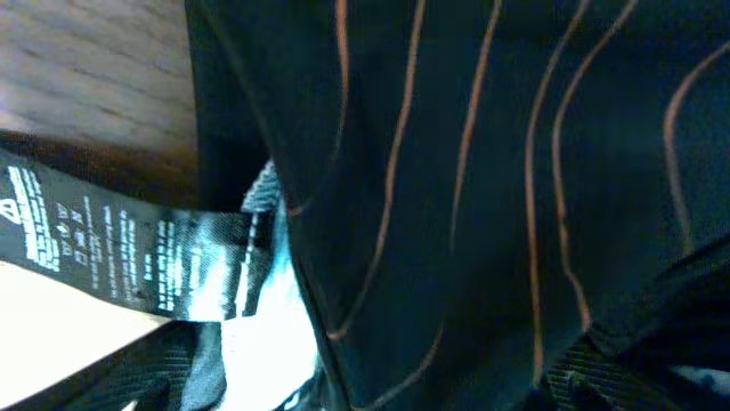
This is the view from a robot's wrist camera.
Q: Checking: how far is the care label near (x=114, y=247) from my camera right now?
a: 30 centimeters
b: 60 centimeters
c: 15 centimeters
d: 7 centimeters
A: d
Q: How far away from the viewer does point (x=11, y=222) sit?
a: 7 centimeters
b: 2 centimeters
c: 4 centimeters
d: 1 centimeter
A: a
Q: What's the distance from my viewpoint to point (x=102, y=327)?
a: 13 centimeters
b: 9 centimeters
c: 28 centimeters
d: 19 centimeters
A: b
